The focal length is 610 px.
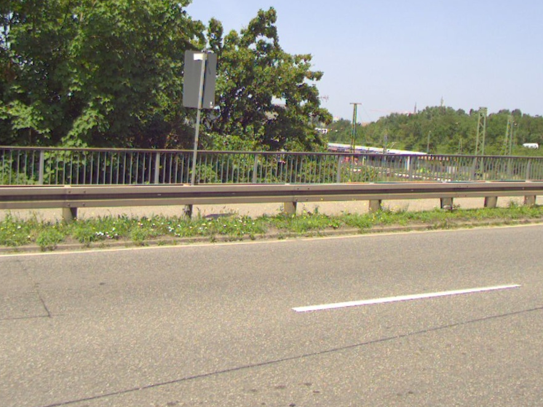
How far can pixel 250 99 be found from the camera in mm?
17679

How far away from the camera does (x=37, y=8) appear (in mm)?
11157

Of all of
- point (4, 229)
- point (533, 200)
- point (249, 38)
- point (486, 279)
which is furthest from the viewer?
point (249, 38)

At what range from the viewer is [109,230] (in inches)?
344

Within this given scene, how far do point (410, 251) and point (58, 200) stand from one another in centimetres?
512

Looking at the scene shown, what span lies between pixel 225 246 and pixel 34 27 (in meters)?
7.91

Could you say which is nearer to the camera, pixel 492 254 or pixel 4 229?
pixel 4 229

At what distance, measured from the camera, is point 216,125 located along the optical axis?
717 inches

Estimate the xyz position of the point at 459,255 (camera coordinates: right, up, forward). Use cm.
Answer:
(256, -67, 875)

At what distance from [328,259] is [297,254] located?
0.55 m

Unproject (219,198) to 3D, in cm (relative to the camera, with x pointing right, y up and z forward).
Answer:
(-88, 8, 998)

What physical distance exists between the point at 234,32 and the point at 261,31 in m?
0.87

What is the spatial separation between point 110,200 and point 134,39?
14.9 feet

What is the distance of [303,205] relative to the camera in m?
12.5

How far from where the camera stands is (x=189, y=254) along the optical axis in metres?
8.03

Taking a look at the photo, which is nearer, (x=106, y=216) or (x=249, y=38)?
(x=106, y=216)

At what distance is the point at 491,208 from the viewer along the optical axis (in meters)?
13.4

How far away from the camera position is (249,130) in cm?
1606

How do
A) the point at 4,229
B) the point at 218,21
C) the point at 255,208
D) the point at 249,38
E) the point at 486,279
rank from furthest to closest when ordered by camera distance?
the point at 249,38
the point at 218,21
the point at 255,208
the point at 4,229
the point at 486,279

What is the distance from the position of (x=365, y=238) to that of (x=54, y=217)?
490 cm

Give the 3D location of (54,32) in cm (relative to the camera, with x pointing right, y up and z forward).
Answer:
(-466, 351, 1239)

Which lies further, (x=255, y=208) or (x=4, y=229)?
(x=255, y=208)

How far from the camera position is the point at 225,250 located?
26.9ft
